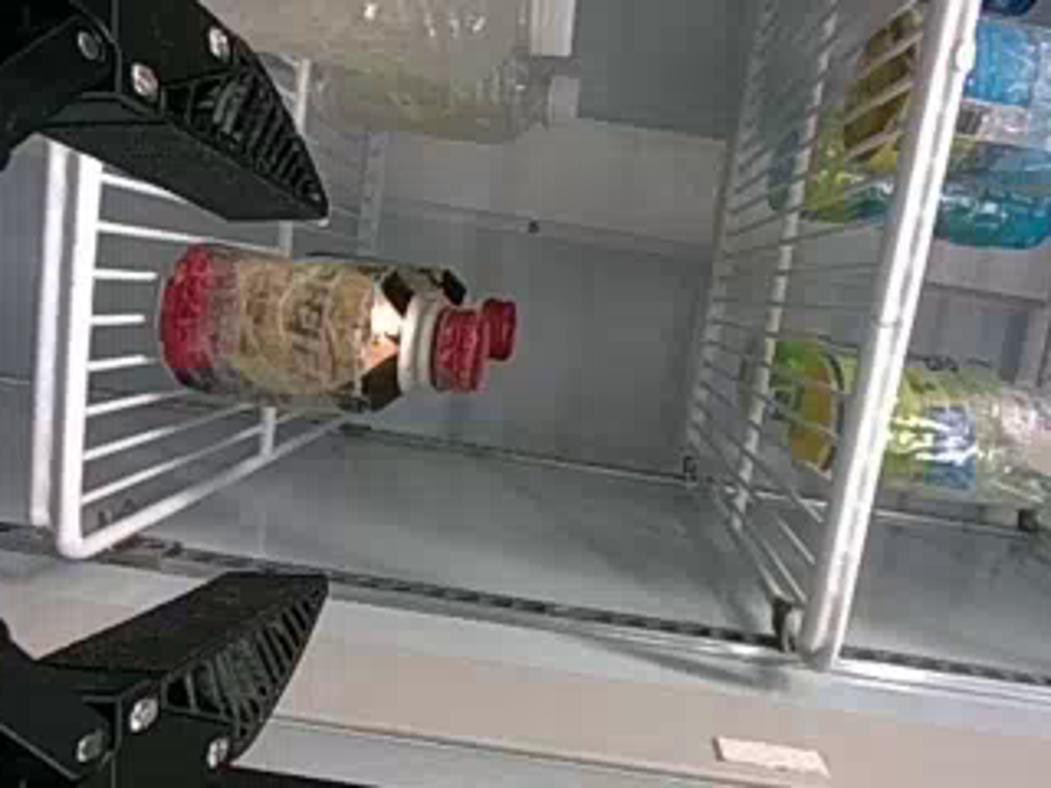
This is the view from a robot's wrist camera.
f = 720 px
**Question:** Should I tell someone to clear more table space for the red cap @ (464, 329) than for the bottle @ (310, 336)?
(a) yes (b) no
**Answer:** (b)

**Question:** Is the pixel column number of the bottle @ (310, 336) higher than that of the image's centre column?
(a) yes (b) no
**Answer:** (b)

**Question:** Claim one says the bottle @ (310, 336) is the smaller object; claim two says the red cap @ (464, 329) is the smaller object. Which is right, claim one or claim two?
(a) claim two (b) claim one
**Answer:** (a)

